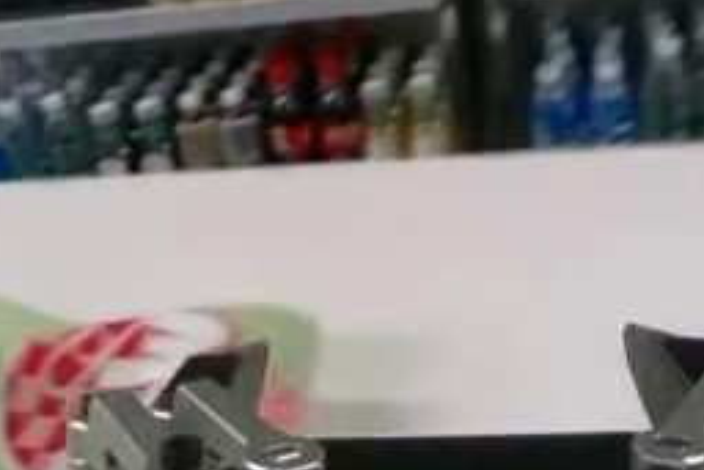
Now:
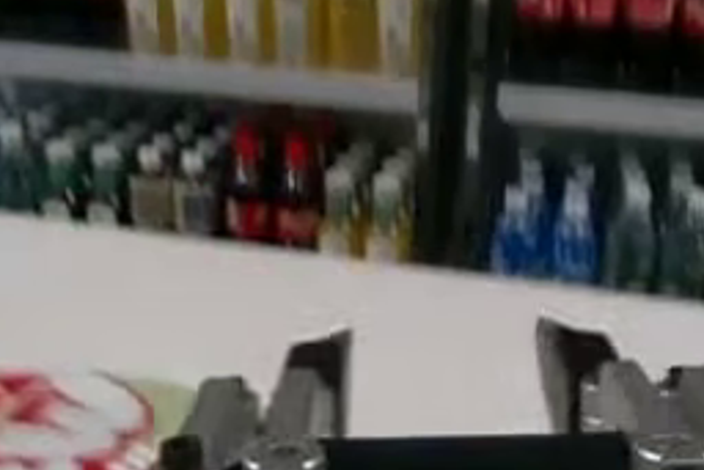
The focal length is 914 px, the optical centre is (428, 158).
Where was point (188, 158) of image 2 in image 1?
[225, 93]
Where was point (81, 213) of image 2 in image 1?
[135, 165]
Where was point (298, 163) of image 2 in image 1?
[332, 77]
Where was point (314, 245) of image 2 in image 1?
[361, 153]
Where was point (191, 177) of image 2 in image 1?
[231, 111]
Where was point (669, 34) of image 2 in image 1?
out of view
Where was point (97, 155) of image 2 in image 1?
[138, 107]
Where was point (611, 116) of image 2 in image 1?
out of view
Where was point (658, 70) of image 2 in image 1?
out of view
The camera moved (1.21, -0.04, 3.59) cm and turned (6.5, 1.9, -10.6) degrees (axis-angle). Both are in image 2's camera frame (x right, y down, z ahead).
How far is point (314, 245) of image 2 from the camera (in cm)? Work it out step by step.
In image 1: (361, 153)
Lens distortion: small
Without the rotation = (361, 153) rotated by (-6.5, -1.9, 10.6) degrees = (323, 241)
Parallax in x = 323 - 314 = 9 px, too small to triangulate
Depth ≈ 134.1 cm
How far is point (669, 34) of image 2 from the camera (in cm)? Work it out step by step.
In image 1: out of view, so can't triangulate
Depth ≈ 119.6 cm
